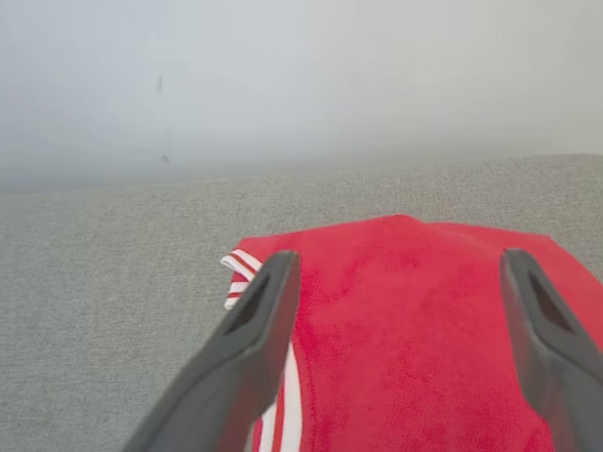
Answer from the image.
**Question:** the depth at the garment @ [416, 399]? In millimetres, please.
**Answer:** 212 millimetres.

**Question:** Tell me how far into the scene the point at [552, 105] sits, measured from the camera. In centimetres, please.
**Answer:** Looks like 44.1 centimetres.

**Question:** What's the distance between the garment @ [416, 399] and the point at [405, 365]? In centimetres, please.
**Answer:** It's about 1.6 centimetres.

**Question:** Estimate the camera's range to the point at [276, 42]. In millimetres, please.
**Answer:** Depth: 431 millimetres.

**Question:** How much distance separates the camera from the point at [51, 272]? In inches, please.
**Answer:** Estimated at 14.8 inches.

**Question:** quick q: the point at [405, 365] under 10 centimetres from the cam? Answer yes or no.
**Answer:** no

